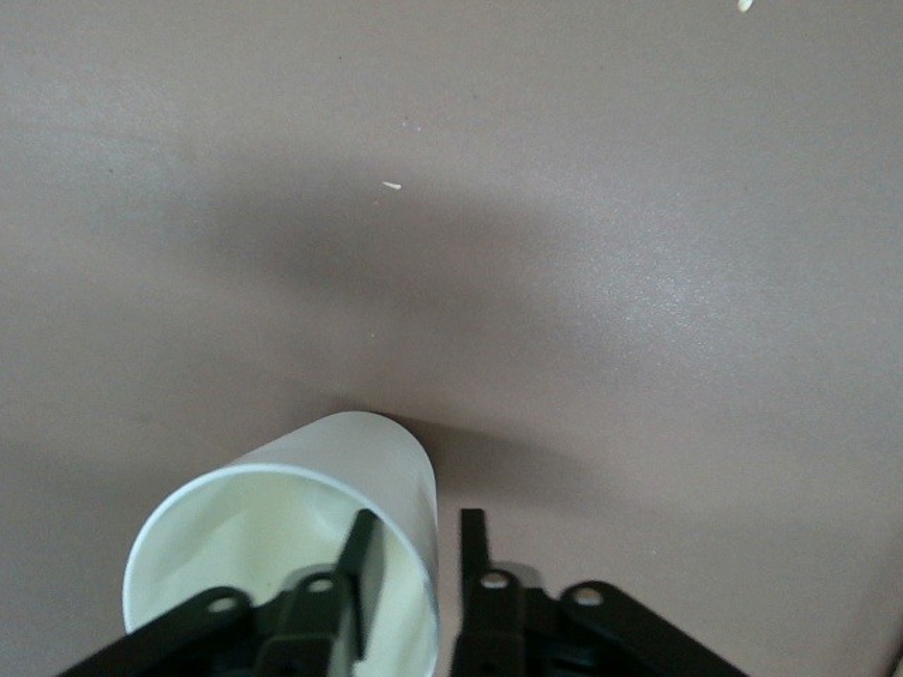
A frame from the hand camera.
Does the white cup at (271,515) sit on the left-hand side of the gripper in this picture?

Yes.

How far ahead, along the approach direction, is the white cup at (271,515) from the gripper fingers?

15mm from the fingertips.

